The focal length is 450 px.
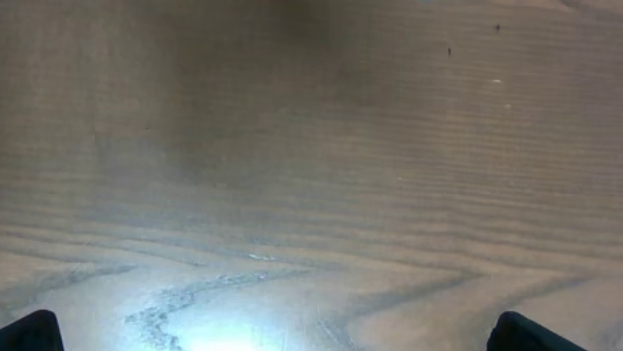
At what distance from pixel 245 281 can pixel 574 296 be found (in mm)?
226

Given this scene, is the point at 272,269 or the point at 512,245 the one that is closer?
the point at 272,269

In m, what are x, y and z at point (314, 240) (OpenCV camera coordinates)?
(0.001, 0.041, 0.283)

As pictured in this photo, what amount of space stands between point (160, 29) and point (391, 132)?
0.16 meters

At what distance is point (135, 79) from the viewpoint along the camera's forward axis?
260mm

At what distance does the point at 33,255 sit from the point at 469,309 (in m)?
0.28

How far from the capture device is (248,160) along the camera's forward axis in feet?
0.90

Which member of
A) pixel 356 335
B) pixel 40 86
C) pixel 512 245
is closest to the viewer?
pixel 40 86

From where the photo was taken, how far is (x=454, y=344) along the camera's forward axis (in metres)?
0.30

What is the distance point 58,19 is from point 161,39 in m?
0.06

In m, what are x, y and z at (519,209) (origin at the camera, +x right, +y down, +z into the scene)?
(0.139, 0.023, 0.312)

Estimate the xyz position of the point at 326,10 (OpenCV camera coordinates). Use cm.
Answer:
(0.9, -10.5, 28.6)

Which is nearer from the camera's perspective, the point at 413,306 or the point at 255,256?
the point at 255,256

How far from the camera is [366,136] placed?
29.0 centimetres

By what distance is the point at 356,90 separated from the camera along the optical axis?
289 mm

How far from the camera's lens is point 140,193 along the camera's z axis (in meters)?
0.26

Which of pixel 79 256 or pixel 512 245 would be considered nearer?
pixel 79 256

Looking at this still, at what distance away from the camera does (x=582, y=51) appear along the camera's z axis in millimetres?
323

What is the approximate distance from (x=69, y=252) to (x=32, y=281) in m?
0.03

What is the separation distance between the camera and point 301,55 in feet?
0.93

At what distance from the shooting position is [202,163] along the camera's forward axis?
0.881 ft

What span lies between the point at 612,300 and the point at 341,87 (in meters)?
0.24

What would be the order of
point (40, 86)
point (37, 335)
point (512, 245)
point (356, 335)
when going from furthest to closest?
point (512, 245), point (356, 335), point (40, 86), point (37, 335)
